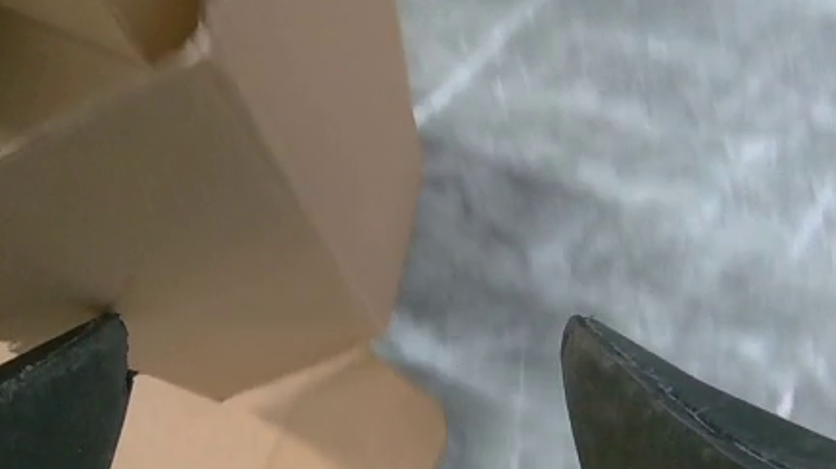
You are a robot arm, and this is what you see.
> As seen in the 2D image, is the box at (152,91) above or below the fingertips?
In the 2D image, the box at (152,91) is above the fingertips.
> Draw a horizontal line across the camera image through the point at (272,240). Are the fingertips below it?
Yes.
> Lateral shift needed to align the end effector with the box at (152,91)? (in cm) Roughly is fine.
Roughly 2 cm to the left.
